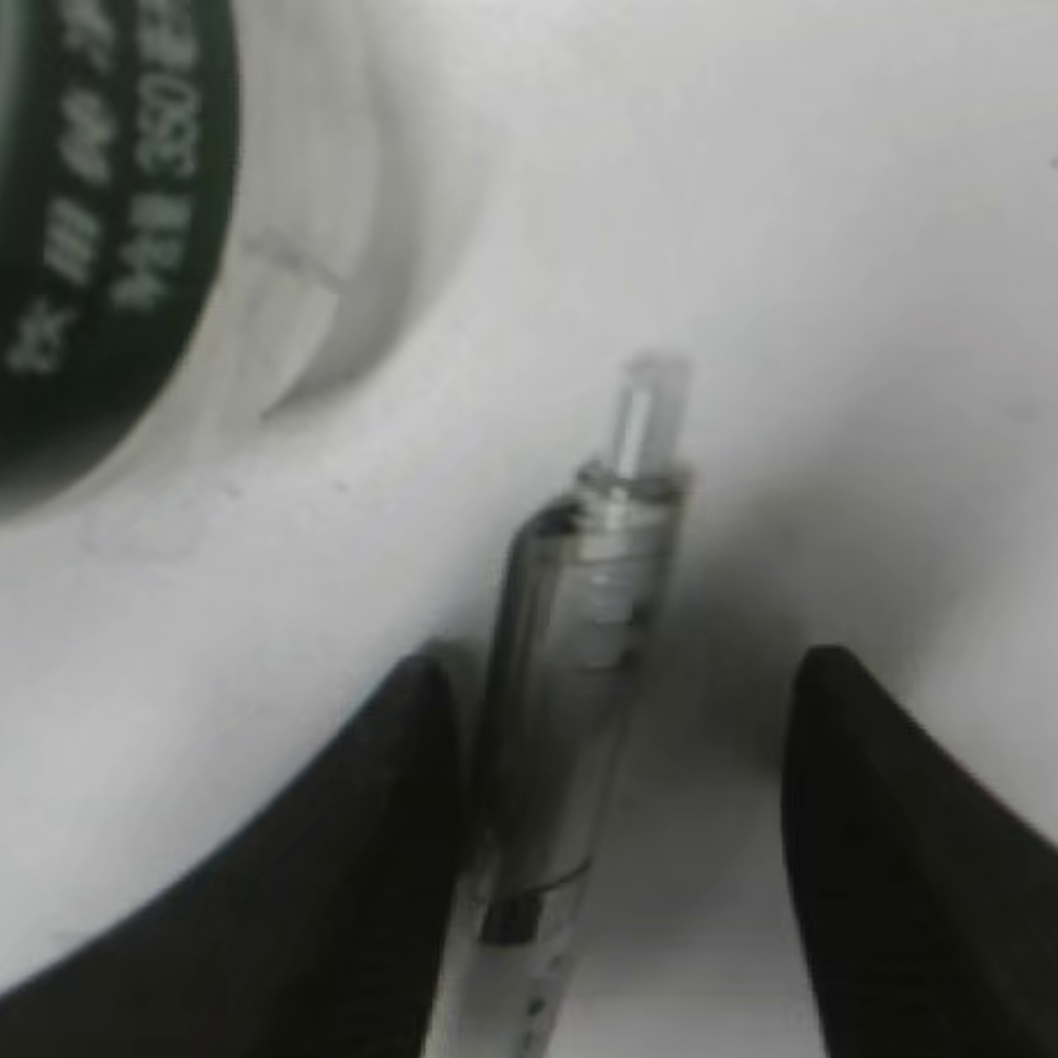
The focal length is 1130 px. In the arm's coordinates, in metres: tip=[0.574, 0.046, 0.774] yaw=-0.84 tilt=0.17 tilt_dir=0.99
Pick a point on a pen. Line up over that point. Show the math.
Pen: at (576, 691)
Where the gripper would land: (626, 746)
Gap right in the image ≈ -0.004 m
Gap up in the image ≈ 0.012 m
Image right, in the arm's axes = (cos(yaw), sin(yaw)) = (cos(-0.84), sin(-0.84)) = (0.667, -0.745)
Image up, in the arm's axes = (-sin(yaw), cos(yaw)) = (0.745, 0.667)
Move = gap right × image right + gap up × image up = -0.004 × (0.667, -0.745) + 0.012 × (0.745, 0.667) = (0.006, 0.011) m
New position = tip + move = (0.574, 0.046) + (0.006, 0.011) = (0.580, 0.057) m
Distance to move = √(0.006² + 0.011²) = 0.013 m
Lined up already (within 0.02 m)? 0.013 < 0.02, so yes
